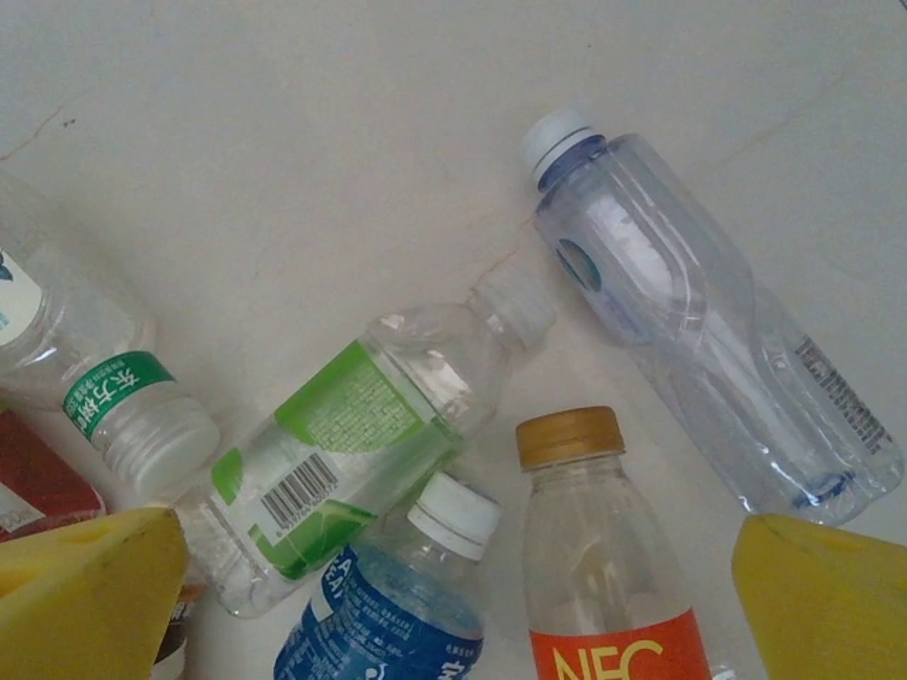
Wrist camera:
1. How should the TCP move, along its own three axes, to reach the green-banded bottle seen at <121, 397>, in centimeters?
Left by 13.1 cm / down by 4.5 cm / forward by 11.2 cm.
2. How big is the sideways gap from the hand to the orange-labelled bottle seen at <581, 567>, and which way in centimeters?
Right by 4.3 cm.
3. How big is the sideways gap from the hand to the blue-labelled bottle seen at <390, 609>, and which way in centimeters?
Left by 2.1 cm.
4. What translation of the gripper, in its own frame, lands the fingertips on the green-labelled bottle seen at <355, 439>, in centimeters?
Left by 3.5 cm / down by 4.5 cm / forward by 8.7 cm.
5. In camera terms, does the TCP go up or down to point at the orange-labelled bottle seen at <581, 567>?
Down.
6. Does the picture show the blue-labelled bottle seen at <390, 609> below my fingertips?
Yes.
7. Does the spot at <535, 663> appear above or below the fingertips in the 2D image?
Below.
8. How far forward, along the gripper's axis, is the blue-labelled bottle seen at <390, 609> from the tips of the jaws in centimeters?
4.9 cm.
